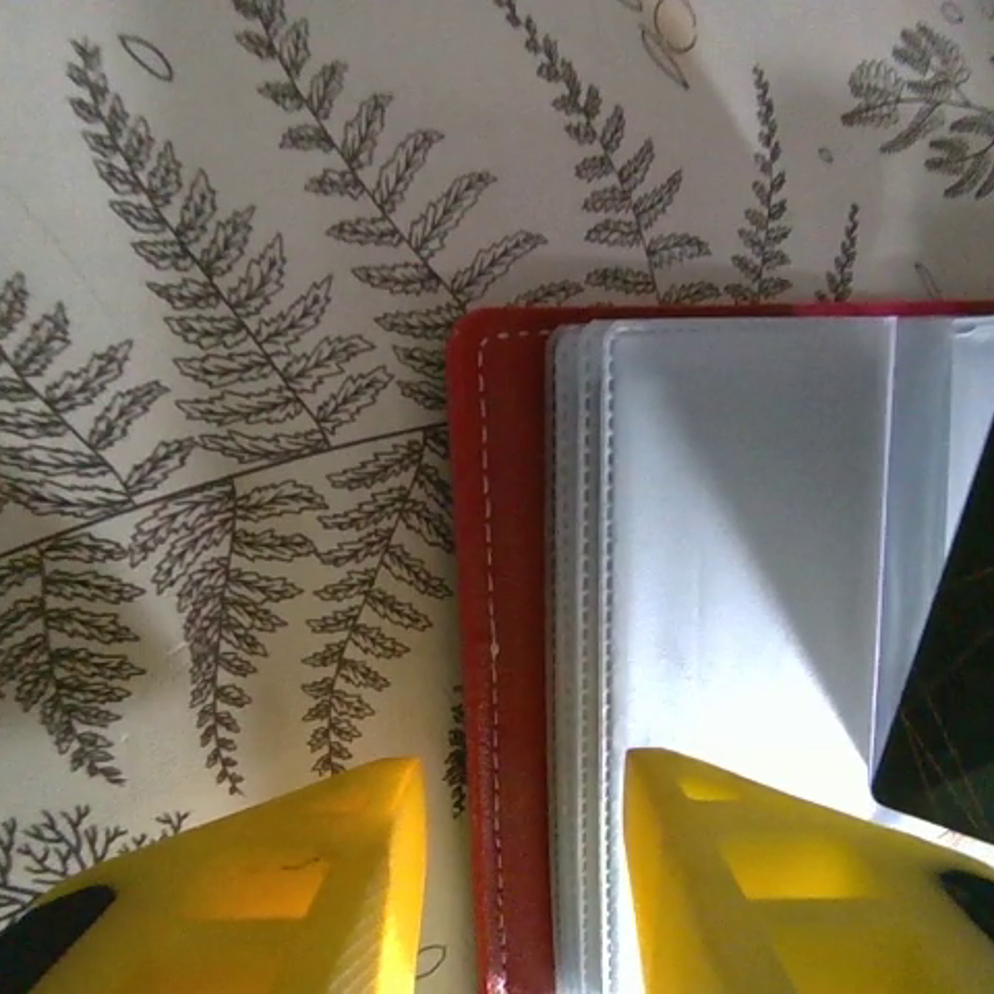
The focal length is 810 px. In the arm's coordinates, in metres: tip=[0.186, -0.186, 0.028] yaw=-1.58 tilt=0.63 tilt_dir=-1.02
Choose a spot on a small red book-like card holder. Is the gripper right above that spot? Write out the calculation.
Small red book-like card holder: at (495, 351)
Spot straight below the gripper: (490, 766)
Offset right in the image ~ 0.002 m
Offset up in the image ~ 0.051 m
Image right, in the arm's axes = (cos(yaw), sin(yaw)) = (cos(-1.58), sin(-1.58)) = (-0.009, -1.000)
Image up, in the arm's axes = (-sin(yaw), cos(yaw)) = (1.000, -0.009)
Move = offset right * image right + offset up * image up = 0.002 * (-0.009, -1.000) + 0.051 * (1.000, -0.009) = (0.051, -0.002) m
Target = tip + move = (0.186, -0.186) + (0.051, -0.002) = (0.237, -0.188) m
Distance to move = sqrt(0.051**2 + (-0.002)**2) = 0.051 m
Lined up (within 0.02 m)? 0.051 >= 0.02, so no
